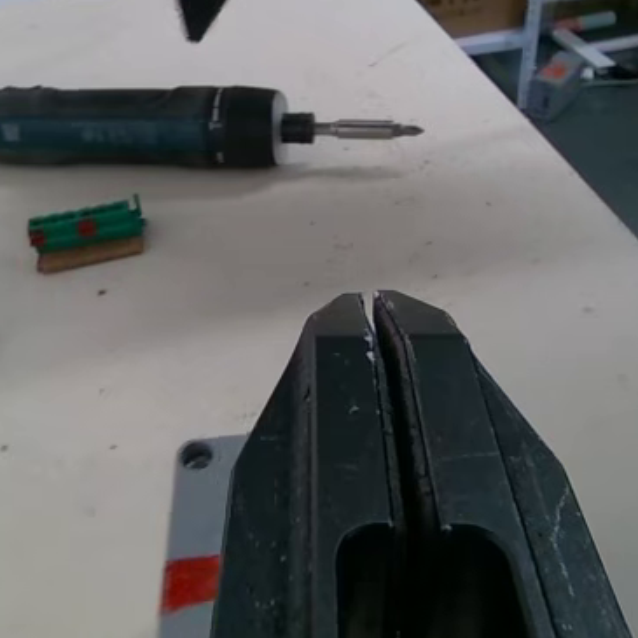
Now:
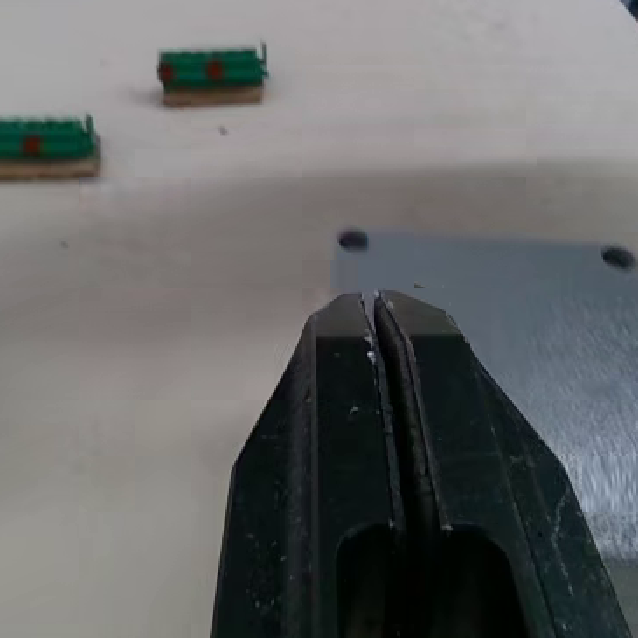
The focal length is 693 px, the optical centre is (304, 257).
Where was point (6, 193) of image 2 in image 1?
out of view
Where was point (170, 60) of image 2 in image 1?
[40, 226]
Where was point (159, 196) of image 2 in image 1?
[33, 380]
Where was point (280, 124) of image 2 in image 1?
[160, 276]
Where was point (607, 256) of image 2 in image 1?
hidden
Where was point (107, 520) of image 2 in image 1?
out of view
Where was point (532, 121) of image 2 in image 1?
[416, 230]
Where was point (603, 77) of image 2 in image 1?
[485, 170]
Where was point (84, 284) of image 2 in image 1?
out of view
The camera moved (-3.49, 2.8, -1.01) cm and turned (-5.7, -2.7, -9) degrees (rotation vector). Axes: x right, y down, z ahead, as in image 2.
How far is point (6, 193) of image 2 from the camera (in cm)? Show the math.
In image 1: out of view, so can't triangulate
Depth ≈ 26.9 cm
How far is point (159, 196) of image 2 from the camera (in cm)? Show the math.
In image 1: (33, 380)
Lens distortion: small
Corrected for the turn = (33, 380) rotated by (5.7, 2.7, 9) degrees = (62, 269)
Disparity in x = 62 − 159 = -97 px
Pixels from centre = 62 − 304 = -242 px
Depth = (focal length × move right − pixels from centre × move ahead) / disparity = (693 × (-3.49) − (-242) × (-1.01)) / (-97) = (-2418.57 − 244.42) / (-97) = -2662.99 / (-97) = 27.5 cm
